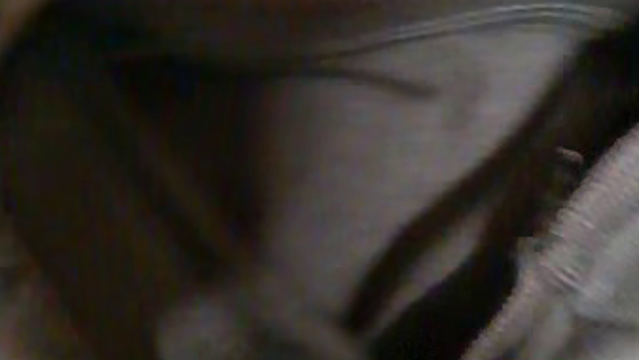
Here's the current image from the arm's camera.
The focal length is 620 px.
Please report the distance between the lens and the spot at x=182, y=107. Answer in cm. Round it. 12 cm.
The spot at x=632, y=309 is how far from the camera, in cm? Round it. 13 cm.
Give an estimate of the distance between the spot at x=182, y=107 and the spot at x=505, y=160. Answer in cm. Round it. 7 cm.
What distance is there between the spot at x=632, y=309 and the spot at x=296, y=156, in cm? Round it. 8 cm.
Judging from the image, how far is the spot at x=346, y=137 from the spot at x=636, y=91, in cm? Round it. 6 cm.
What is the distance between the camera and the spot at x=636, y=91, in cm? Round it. 13 cm.
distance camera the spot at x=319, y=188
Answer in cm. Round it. 12 cm.
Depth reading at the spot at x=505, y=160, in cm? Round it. 13 cm.
